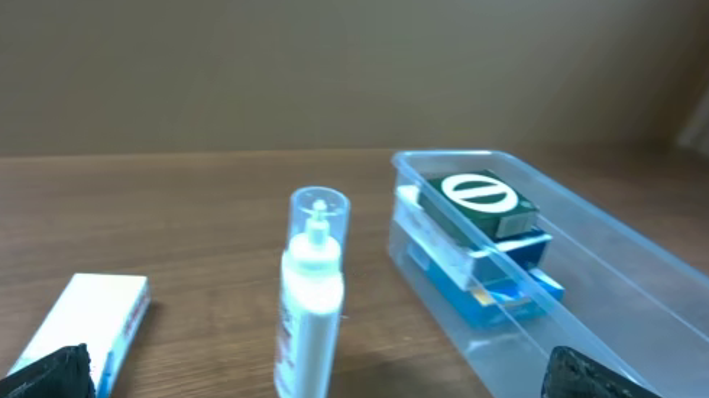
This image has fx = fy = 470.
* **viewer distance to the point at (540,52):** 75 centimeters
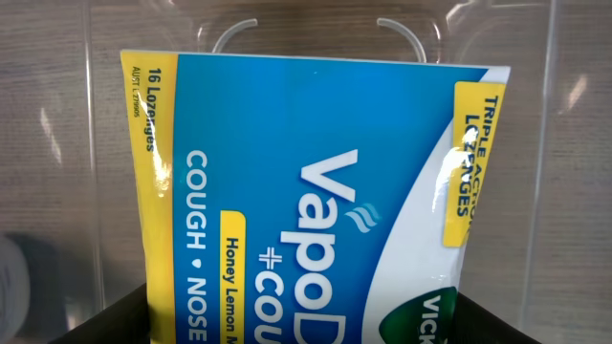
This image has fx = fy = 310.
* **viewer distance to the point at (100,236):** 16 centimeters
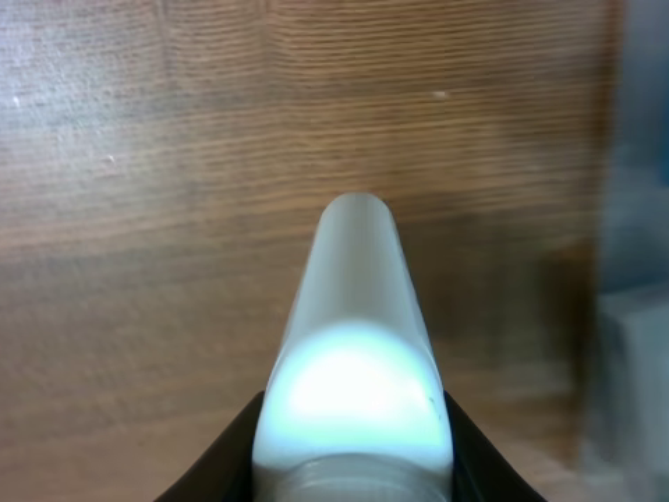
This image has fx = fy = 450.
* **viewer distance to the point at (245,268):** 19 centimeters
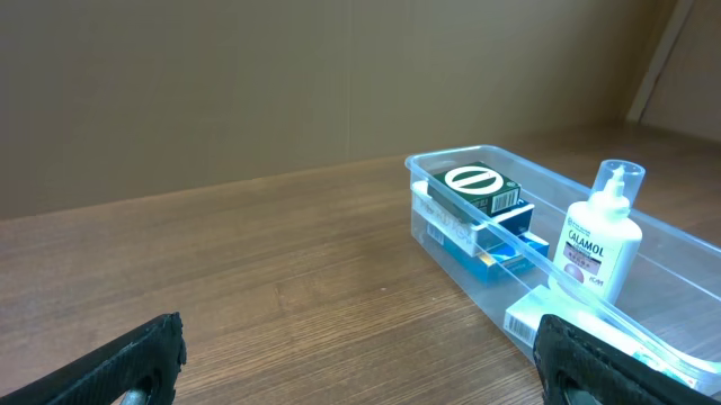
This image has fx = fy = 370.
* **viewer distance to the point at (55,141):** 49 centimeters
